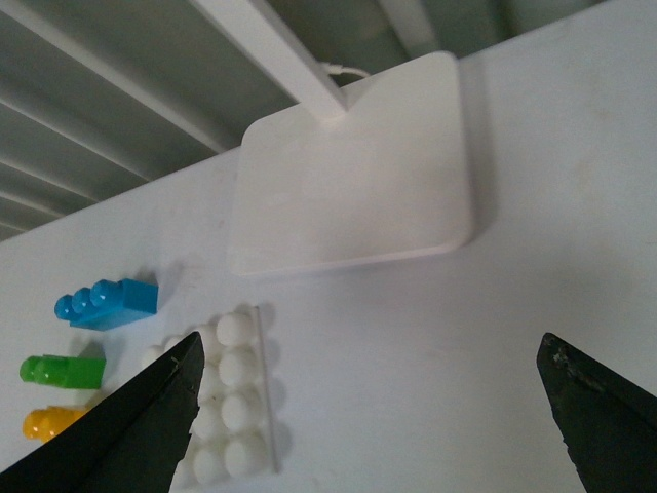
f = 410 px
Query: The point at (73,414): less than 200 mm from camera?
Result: nope
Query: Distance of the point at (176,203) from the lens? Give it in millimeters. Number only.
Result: 446
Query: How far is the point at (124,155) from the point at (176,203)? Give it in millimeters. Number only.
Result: 153
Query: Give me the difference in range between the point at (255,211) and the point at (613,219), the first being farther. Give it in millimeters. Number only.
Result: 128
